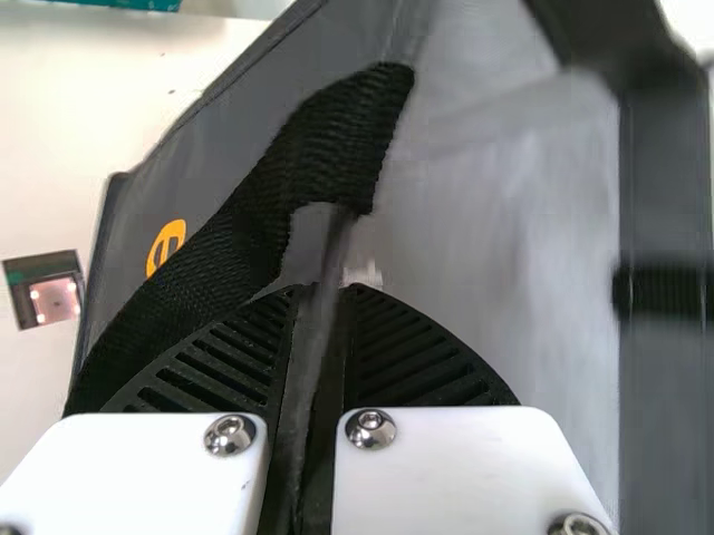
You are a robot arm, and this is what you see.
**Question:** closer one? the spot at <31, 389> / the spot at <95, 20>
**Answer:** spot at <31, 389>

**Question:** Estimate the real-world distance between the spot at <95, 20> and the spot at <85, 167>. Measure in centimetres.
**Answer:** 20.9

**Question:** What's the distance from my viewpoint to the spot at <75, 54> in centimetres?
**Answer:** 51.0

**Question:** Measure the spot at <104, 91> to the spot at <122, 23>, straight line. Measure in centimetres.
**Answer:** 11.2

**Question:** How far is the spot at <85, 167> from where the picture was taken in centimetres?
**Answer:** 47.5

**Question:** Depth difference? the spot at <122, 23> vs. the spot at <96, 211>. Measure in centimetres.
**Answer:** 8.8

